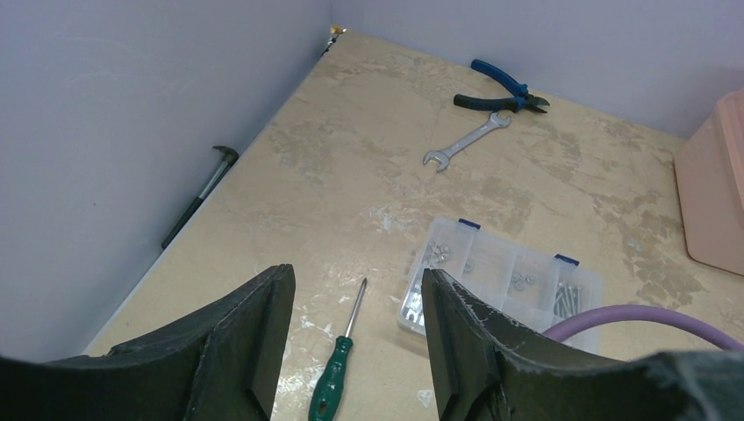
A gripper heading camera-right to come level with the wrench seen at x=440, y=155 halts here. Which error is this, stopped short or overshot?
1: stopped short 2: overshot
Answer:
1
Scanning the photo from top to bottom, do you reach the wrench seen at x=440, y=155 before the green screwdriver seen at x=329, y=388?
1: yes 2: no
Answer:
1
Would it be accurate to say the wrench seen at x=440, y=155 is farther from the camera than the green screwdriver seen at x=329, y=388?
1: yes 2: no
Answer:
1
